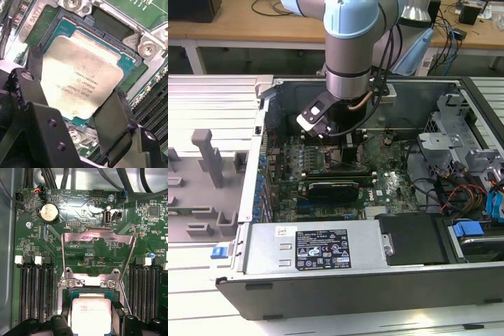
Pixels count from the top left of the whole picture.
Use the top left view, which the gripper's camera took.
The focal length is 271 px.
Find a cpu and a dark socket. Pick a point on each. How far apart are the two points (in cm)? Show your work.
Cpu: at (82, 77), depth ~ 14.6 cm
Dark socket: at (112, 26), depth ~ 13.9 cm
Difference in the image plane ~ 3.0 cm
Depth difference = 14.6 - 13.9 = 0.7 cm
Total distance = sqrt(difference in the image plane**2 + depth difference**2) = sqrt(3.0**2 + 0.7**2) = 3.1 cm
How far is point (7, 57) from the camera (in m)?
0.15
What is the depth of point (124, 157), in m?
0.11
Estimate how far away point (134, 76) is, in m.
0.15
